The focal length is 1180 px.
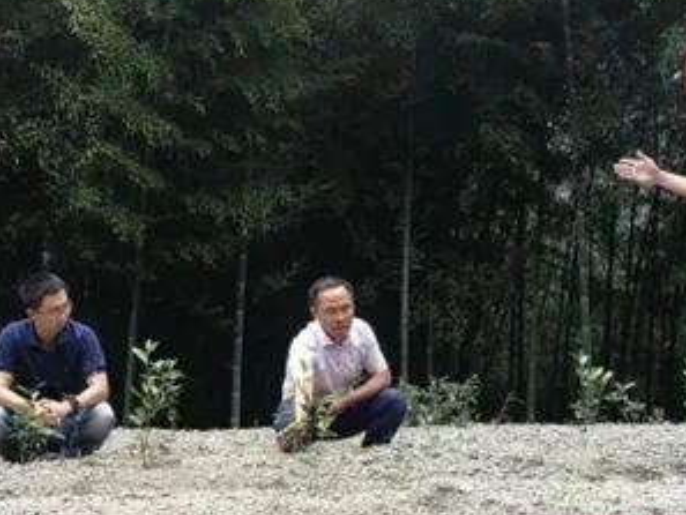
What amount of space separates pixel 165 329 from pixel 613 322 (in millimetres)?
4145

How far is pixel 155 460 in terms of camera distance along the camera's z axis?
4.51 m

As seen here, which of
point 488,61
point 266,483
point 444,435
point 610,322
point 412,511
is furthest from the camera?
point 610,322

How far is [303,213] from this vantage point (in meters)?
9.14

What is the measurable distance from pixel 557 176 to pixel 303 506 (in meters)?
7.01

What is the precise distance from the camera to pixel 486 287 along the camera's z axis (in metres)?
10.1

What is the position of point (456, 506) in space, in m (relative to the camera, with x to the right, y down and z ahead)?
(0.28, 0.63, 3.08)

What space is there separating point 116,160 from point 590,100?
3.57 m

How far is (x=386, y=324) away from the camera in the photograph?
10.0 metres

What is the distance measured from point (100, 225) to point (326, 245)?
208 cm

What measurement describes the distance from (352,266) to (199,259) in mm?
1585

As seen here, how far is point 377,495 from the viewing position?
3224 millimetres

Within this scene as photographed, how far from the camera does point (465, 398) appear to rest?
6.86 m

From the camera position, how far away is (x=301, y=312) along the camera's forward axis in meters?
10.1

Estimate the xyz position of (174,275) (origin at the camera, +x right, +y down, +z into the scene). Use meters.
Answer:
(-1.31, 0.15, 9.18)

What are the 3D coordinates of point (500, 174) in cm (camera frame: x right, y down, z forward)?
(127, -69, 990)

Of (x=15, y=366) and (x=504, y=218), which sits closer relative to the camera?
(x=15, y=366)

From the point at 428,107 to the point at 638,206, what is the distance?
7.68 feet

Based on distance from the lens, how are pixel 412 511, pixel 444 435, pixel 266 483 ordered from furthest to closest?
pixel 444 435, pixel 266 483, pixel 412 511

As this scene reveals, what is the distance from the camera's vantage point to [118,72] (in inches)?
301

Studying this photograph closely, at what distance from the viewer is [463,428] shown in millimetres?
5929

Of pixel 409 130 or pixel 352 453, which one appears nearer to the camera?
pixel 352 453

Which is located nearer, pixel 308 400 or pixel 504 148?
pixel 308 400
